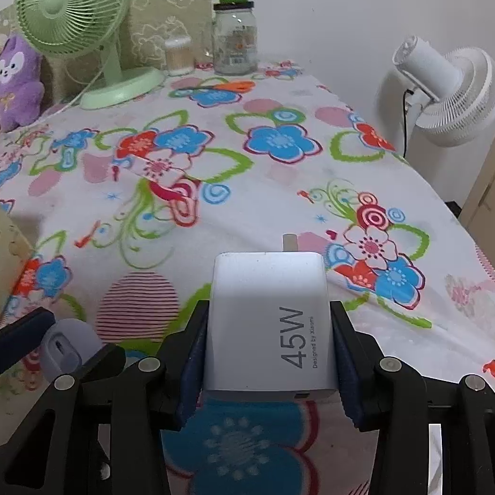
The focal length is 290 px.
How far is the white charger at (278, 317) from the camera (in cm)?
10.4
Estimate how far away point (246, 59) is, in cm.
44.7
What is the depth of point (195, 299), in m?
0.17
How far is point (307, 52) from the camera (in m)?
0.59
